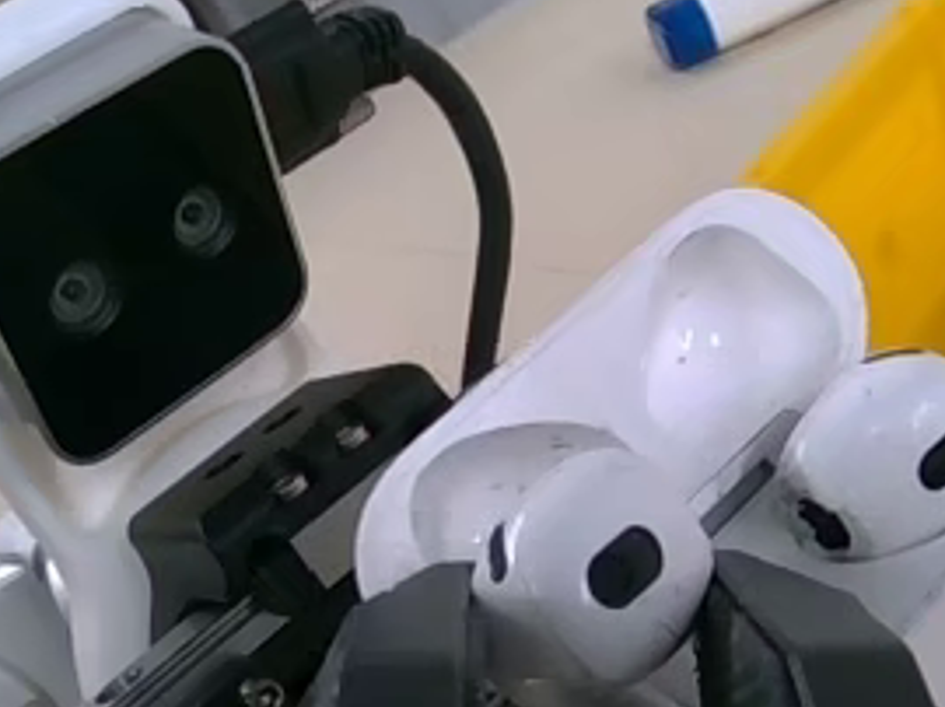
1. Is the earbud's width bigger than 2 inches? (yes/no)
no
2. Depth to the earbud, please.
3.9 inches
